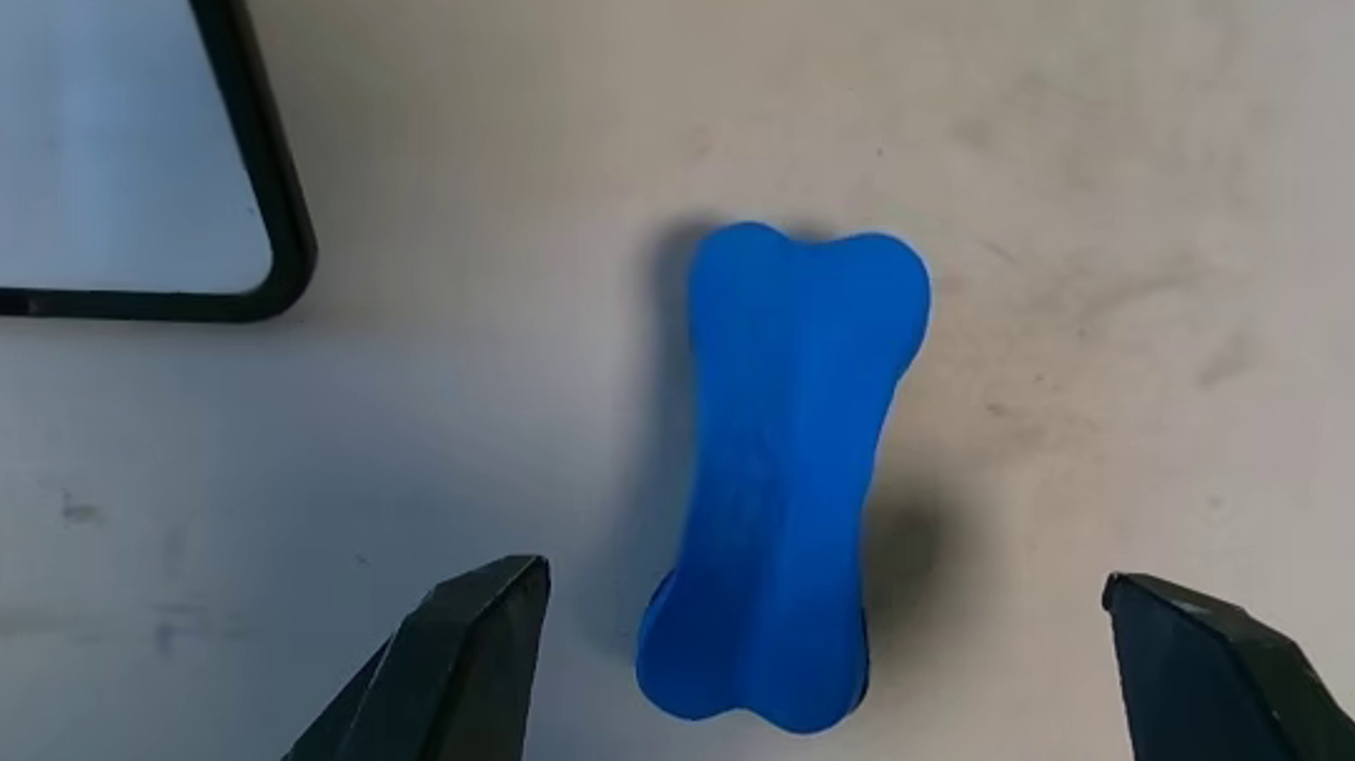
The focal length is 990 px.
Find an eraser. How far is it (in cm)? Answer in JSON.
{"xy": [785, 509], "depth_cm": 13.4}
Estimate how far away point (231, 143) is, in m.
0.138
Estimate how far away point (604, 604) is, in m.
0.152
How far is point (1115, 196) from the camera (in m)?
0.149
